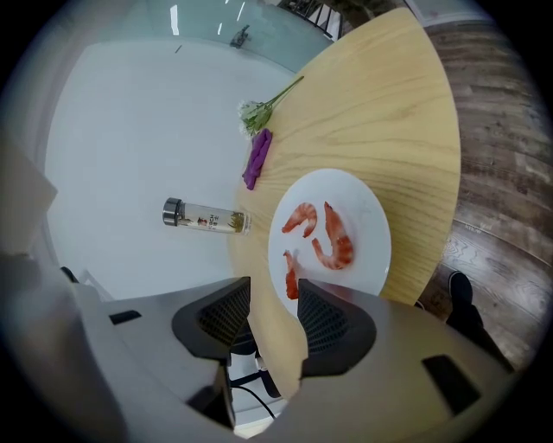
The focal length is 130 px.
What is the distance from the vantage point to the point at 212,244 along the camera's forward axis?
79.2cm

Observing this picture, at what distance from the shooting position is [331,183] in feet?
0.366

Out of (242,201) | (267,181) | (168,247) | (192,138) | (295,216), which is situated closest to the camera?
(295,216)

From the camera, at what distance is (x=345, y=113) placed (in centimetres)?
11.0

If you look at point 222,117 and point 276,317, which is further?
point 222,117

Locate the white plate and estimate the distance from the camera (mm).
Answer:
(373, 216), 77 mm

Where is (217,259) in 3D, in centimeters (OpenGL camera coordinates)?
(-39.7, -27.6, -82.4)

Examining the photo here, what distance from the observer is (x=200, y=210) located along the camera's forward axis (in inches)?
10.71

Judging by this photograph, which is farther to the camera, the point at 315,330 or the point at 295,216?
the point at 295,216

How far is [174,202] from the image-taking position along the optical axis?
248 millimetres

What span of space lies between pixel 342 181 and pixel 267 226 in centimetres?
15.8

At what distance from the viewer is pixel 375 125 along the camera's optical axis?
0.267 ft

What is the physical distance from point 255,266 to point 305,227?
0.169 m

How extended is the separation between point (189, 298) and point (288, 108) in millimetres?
347

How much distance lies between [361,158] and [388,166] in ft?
0.084

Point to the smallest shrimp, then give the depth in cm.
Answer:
(291, 275), 13.8 cm

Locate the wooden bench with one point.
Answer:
(390, 112)

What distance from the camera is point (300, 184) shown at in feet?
0.490

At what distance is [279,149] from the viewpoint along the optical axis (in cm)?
24.1

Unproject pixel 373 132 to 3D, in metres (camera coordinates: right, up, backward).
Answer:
(0.083, 0.073, -0.084)
